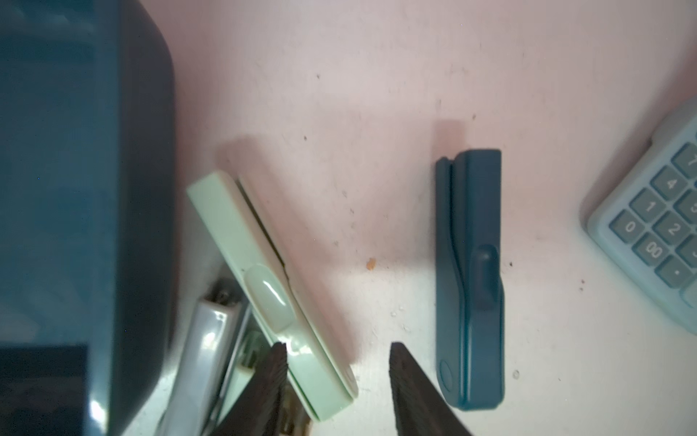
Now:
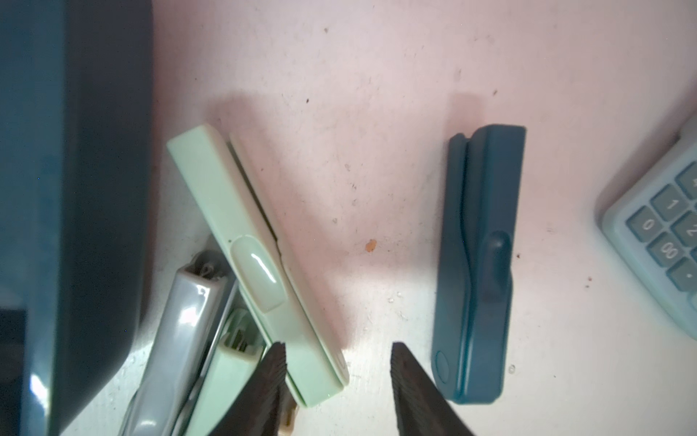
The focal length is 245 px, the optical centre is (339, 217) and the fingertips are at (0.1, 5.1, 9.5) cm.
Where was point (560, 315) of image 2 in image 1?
[558, 319]
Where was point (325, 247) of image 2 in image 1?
[329, 269]
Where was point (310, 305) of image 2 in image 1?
[317, 323]
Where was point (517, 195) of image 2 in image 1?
[499, 211]
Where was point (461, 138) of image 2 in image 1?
[446, 161]
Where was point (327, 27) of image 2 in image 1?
[319, 73]
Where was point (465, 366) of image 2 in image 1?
[466, 373]
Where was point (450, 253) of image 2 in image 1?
[443, 266]
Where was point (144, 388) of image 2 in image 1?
[171, 410]
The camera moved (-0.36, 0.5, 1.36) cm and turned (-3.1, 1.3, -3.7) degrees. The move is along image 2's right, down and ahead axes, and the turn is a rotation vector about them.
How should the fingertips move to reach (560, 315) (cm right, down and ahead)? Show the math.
Same point in image 1: (558, 319)
Lens distortion: small
Without the rotation = (558, 319) rotated by (3.1, -1.3, 3.7) degrees = (537, 315)
Shift in x = 537 − 560 = -23 px
Pixels from centre = 537 − 339 = 198 px
Depth = (focal length × move right − pixels from centre × move ahead) / shift = (245 × (-0.36) − 198 × 1.36) / (-23) = (-88.2 − 269.28) / (-23) = -357.48 / (-23) = 15.5 cm
Right of the camera ≈ 14.1 cm
Down from the camera ≈ 5.8 cm
Offset = (right, down, depth) − fingertips = (14.1, 5.8, 15.5) − (0.1, 5.1, 9.5) = (14.0, 0.7, 6.0) cm
If I closed now, would that point be between the fingertips? no
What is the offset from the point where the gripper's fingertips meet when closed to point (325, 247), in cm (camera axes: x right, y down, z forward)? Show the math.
Same point in image 1: (329, 269)
Lens distortion: small
Without the rotation = (329, 269) rotated by (3.1, -1.3, 3.7) degrees = (321, 254)
Shift in y = 254 − 247 = 7 px, too small to triangulate
Depth by eye ≈ 14.6 cm
Right of the camera = (x − centre x) × depth / focal length = (325 − 339) × 14.6 / 245 = -0.8 cm
Down from the camera = (y − centre y) × depth / focal length = (247 − 217) × 14.6 / 245 = 1.8 cm
Offset = (right, down, depth) − fingertips = (-0.8, 1.8, 14.6) − (0.1, 5.1, 9.5) = (-0.9, -3.3, 5.1) cm
If I closed now, would that point be between the fingertips? no
